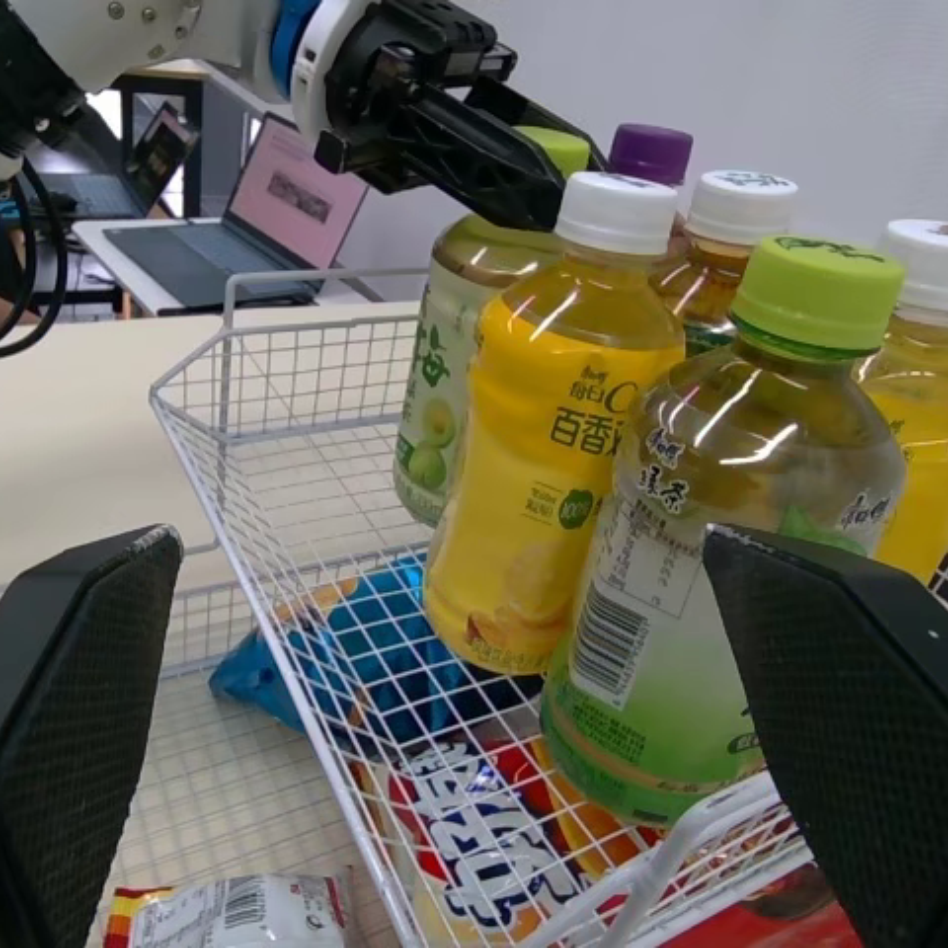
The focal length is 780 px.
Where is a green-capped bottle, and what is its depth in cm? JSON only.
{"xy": [763, 435], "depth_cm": 16.2}
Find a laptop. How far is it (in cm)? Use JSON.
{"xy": [289, 218], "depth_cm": 119.6}
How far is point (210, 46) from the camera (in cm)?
28.3
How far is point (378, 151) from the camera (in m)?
0.268
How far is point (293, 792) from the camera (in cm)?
35.7
